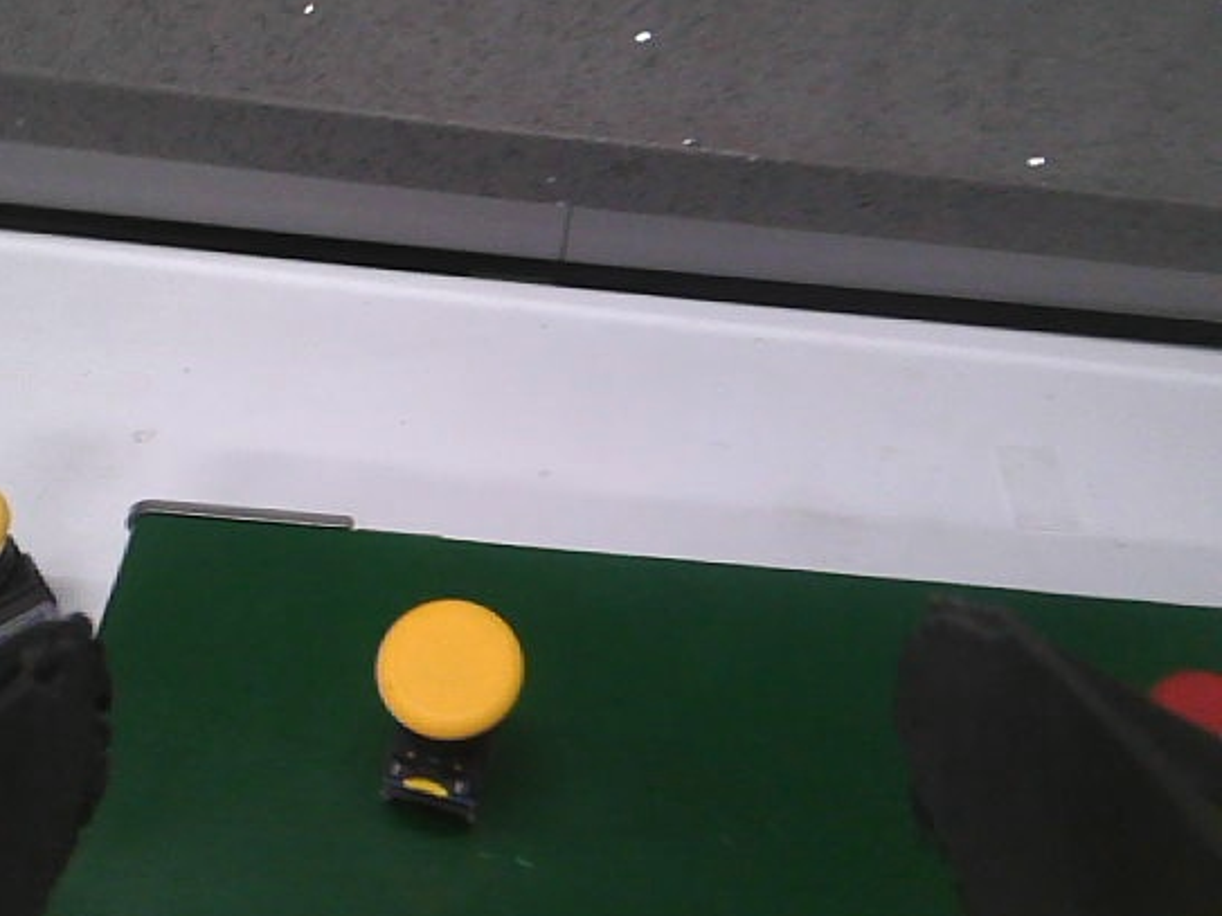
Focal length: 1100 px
width of the yellow button located at <448, 660> in scene (inches): 1.6
the yellow button located at <448, 660> camera depth (inches): 11.9
